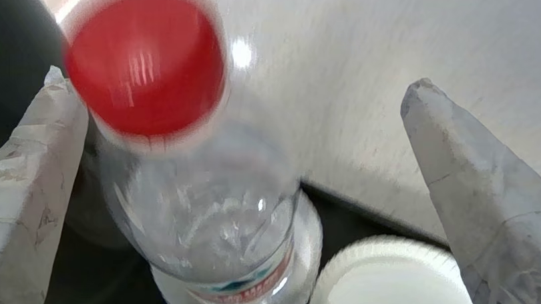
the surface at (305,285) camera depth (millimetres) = 269
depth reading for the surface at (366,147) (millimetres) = 326
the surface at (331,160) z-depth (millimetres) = 324
